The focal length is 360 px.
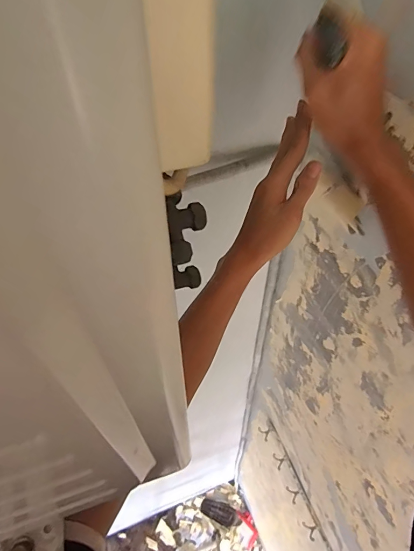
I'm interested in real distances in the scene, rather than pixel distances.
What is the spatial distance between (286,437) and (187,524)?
1.605 m

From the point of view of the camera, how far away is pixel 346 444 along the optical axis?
2.045 feet

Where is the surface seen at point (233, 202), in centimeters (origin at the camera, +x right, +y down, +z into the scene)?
(4.0, -10.2, 53.0)

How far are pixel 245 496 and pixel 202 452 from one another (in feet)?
2.150

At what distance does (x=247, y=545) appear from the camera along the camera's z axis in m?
1.994

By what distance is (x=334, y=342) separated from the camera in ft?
1.929

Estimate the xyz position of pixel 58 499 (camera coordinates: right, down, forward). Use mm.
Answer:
(-112, 170, 267)

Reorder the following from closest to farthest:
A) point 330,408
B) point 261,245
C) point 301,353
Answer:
1. point 261,245
2. point 330,408
3. point 301,353

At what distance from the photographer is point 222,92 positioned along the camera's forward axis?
1.562 feet

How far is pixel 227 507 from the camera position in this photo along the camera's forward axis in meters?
2.100

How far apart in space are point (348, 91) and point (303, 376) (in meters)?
0.571

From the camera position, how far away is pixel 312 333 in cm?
65.9

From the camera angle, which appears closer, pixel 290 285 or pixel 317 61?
pixel 317 61

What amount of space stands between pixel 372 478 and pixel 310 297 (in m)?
0.335

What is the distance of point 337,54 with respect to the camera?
1.027 feet

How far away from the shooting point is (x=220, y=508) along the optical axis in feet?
6.923

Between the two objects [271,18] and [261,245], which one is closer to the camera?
[261,245]

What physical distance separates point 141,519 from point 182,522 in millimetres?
288

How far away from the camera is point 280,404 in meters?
0.949

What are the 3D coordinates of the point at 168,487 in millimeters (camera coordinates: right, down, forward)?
(-216, 1183, 1919)

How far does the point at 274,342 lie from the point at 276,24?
627 mm

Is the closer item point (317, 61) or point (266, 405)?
point (317, 61)

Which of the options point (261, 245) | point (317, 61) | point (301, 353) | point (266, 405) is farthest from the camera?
point (266, 405)
